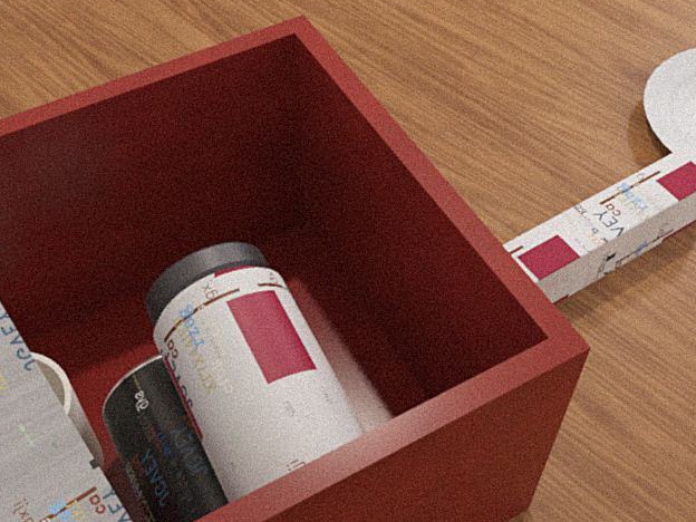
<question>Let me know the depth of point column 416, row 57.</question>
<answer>75.4 cm</answer>
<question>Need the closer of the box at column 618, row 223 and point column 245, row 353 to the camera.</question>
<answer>point column 245, row 353</answer>
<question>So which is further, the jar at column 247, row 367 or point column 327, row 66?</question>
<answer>point column 327, row 66</answer>
